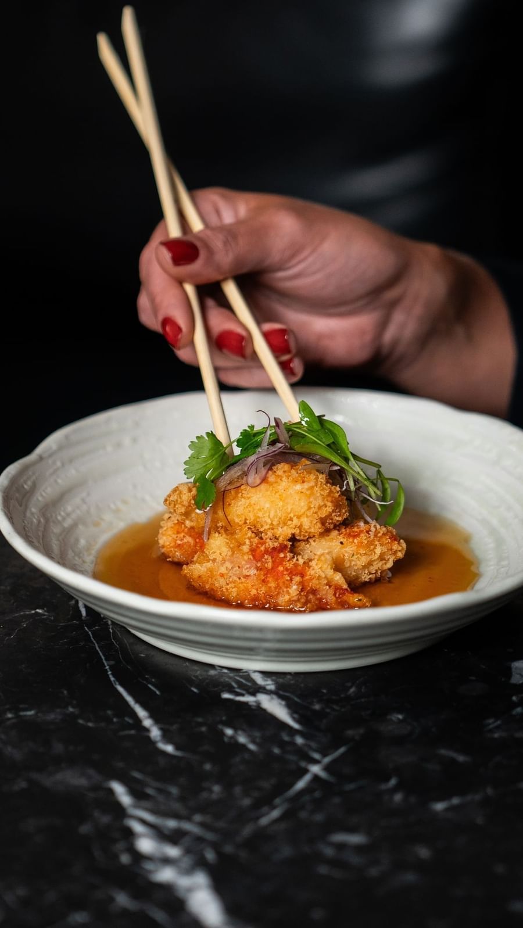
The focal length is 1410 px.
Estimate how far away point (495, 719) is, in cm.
48.0
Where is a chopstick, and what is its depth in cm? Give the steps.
Location: (199, 225)
Opposite edges: (99, 32), (297, 419)
Apparent span = sqrt((297 - 99)**2 + (419 - 32)**2) = 435 px
Actual span ~ 21.3 cm
Depth = focal length * actual span / apparent span = 1410 * 21.3 / 435 = 69.0 cm
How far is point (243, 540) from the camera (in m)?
0.544
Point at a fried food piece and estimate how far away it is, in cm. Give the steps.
Location: (266, 575)
Opposite edges: (196, 559), (368, 601)
Apparent span = sqrt((368 - 196)**2 + (601 - 559)**2) = 177 px
Actual span ~ 6.6 cm
Depth = focal length * actual span / apparent span = 1410 * 6.6 / 177 = 52.6 cm
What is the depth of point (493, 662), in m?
0.512
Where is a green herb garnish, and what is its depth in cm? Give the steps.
Location: (293, 450)
Opposite edges: (189, 448), (397, 478)
Apparent span = sqrt((397 - 189)**2 + (478 - 448)**2) = 210 px
Actual span ~ 8.3 cm
Depth = focal length * actual span / apparent span = 1410 * 8.3 / 210 = 55.7 cm
